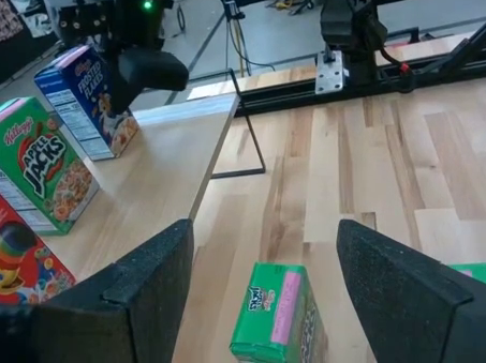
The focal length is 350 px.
<question>Which way across the photo must the blue box seen at <87, 95> be dragged so that it reaches the green box seen at <271, 312>? Answer right or left.</question>
<answer>right</answer>
<question>Seen from the camera, does the green box seen at <271, 312> appear farther or closer than the blue box seen at <87, 95>?</question>
<answer>closer</answer>
<question>Which way does the blue box seen at <87, 95> have to go in the picture to reach the green box seen at <271, 312>? Up or down?</question>
<answer>down</answer>
